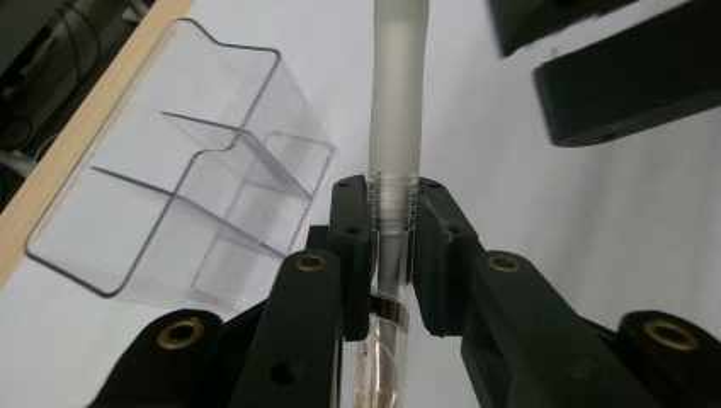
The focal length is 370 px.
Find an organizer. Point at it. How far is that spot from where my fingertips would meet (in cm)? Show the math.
Where the fingertips would meet: at (392, 228), depth ≈ 11.4 cm
Organizer: at (169, 225), depth ≈ 14.1 cm
Ahead = object depth - fingertip depth = 14.1 - 11.4 = 2.7 cm
Right of the fingertips ≈ -8.3 cm
Down from the fingertips ≈ 0.1 cm
Total distance = √(ahead² + right² + down²) = √(2.7² + (-8.3)² + 0.1²) = 8.7 cm
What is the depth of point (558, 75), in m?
0.09
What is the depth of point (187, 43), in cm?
19.0
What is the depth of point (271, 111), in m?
0.18
